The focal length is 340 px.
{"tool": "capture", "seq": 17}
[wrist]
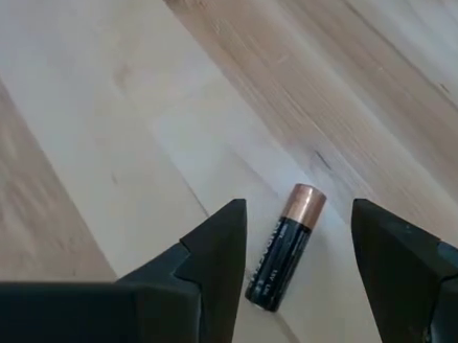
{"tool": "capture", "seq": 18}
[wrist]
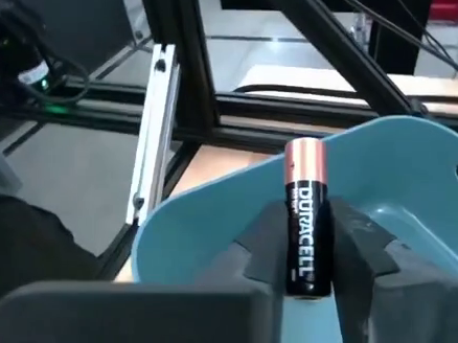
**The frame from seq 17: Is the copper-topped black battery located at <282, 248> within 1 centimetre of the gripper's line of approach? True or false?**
False

